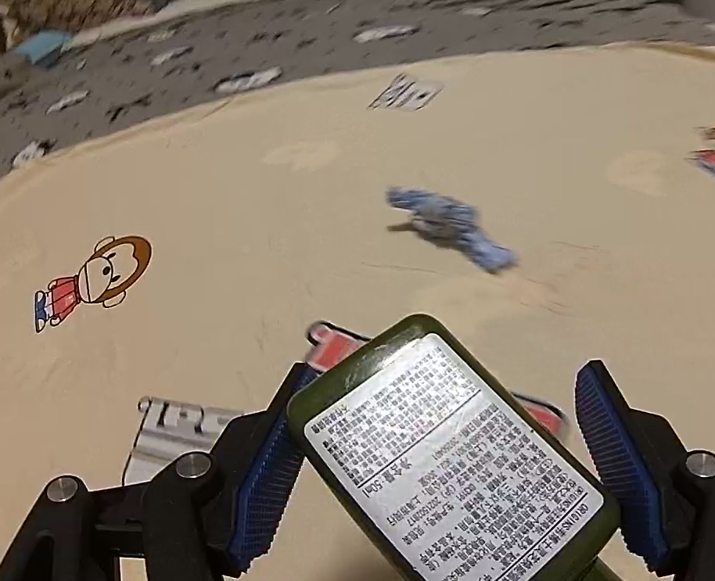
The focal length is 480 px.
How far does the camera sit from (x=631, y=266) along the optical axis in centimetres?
27.5

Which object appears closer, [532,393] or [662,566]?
[662,566]

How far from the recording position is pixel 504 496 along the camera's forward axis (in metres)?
0.078

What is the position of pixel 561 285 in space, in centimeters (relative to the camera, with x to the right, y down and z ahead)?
(12.3, -0.2, 27.5)

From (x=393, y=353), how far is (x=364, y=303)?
19.3cm

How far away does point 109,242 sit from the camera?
1.281 feet

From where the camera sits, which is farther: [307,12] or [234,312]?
[307,12]

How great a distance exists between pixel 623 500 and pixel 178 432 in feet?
0.744

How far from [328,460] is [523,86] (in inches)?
19.84

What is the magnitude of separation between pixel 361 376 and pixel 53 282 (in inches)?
15.06

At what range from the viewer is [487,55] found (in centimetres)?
55.3

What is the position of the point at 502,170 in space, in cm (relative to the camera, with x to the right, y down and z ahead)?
(11.6, -9.7, 36.8)

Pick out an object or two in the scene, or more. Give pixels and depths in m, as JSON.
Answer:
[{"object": "crumpled blue-and-white wrapper", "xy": [454, 226], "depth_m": 0.300}, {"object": "grey patterned blanket", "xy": [59, 97], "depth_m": 0.751}]

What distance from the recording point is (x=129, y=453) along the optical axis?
236mm

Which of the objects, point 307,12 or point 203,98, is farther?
point 307,12

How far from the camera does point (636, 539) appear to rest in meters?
0.064

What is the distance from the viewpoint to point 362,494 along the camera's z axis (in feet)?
0.268

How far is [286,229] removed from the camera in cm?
35.6
